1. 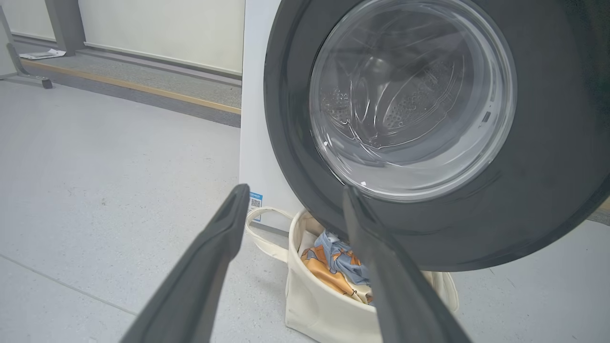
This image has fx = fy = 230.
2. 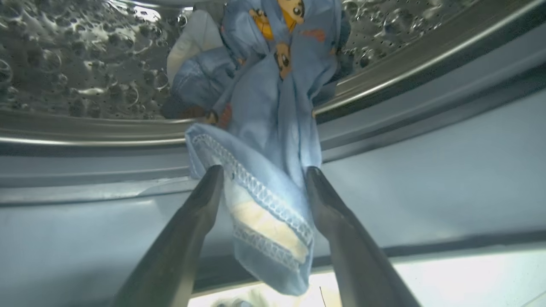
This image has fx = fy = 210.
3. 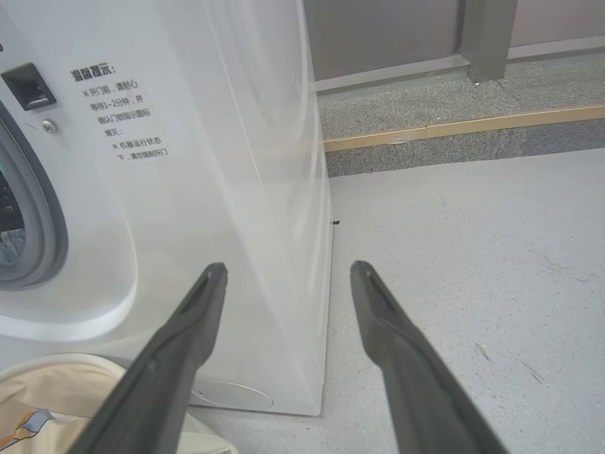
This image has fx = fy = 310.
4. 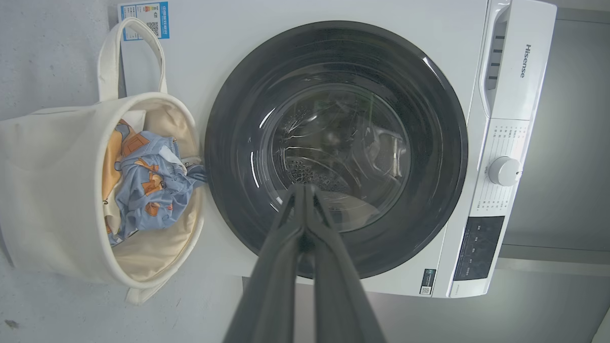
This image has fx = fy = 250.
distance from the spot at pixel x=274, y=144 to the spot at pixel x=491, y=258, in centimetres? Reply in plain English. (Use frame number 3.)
A string stretched from the spot at pixel x=274, y=144 to the spot at pixel x=491, y=258 would measure 53 cm.
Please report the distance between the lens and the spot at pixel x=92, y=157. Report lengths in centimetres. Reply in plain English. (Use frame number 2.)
The camera depth at the spot at pixel x=92, y=157 is 12 cm.
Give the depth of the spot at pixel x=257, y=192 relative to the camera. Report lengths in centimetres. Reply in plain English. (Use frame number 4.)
The camera is separated from the spot at pixel x=257, y=192 by 53 cm.
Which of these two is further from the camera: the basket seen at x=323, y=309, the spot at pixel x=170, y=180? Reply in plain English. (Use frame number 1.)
Between the basket seen at x=323, y=309 and the spot at pixel x=170, y=180, the greater distance from the camera belongs to the spot at pixel x=170, y=180.
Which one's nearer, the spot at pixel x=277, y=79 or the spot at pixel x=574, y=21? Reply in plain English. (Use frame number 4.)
Weighing the spot at pixel x=277, y=79 against the spot at pixel x=574, y=21 for camera distance, the nearer is the spot at pixel x=277, y=79.
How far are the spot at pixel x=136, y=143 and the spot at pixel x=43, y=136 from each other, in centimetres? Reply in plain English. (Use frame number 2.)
The segment joining the spot at pixel x=136, y=143 and the spot at pixel x=43, y=136 has a length of 5 cm.
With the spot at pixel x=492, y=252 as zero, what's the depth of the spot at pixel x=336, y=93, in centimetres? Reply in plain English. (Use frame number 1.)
Along the optical axis, the spot at pixel x=336, y=93 is offset behind the spot at pixel x=492, y=252 by 19 cm.
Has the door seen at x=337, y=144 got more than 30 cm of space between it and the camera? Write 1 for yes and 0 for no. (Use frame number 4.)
1
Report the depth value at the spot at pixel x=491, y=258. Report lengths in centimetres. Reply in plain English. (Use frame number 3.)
The spot at pixel x=491, y=258 lies at roughly 60 cm from the camera.
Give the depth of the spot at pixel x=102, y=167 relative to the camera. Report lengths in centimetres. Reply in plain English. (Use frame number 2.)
The spot at pixel x=102, y=167 sits 12 cm from the camera.
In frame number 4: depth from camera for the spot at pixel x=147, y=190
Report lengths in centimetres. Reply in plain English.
The spot at pixel x=147, y=190 lies at roughly 38 cm from the camera.
